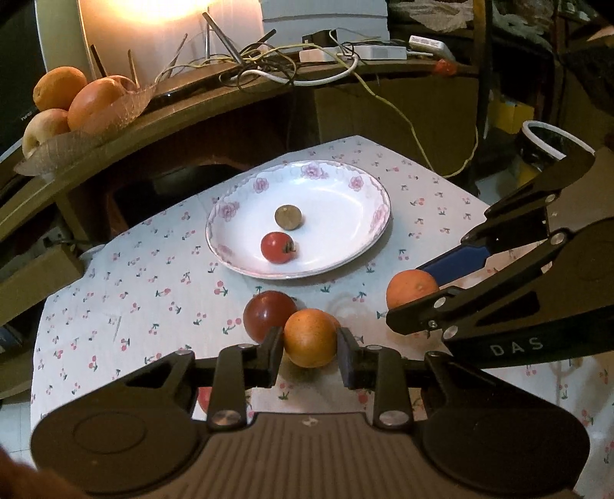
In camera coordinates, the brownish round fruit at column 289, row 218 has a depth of 278 millimetres.
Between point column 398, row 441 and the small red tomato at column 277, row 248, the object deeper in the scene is the small red tomato at column 277, row 248.
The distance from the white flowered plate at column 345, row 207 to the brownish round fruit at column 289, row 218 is 65 millimetres.
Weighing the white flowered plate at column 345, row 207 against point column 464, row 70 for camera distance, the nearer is the white flowered plate at column 345, row 207.
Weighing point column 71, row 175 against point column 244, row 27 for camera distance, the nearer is point column 71, row 175.
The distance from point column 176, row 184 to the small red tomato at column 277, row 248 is 292 millimetres.
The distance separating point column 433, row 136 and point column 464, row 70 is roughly 197 millimetres.
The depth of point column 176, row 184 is 427 millimetres.
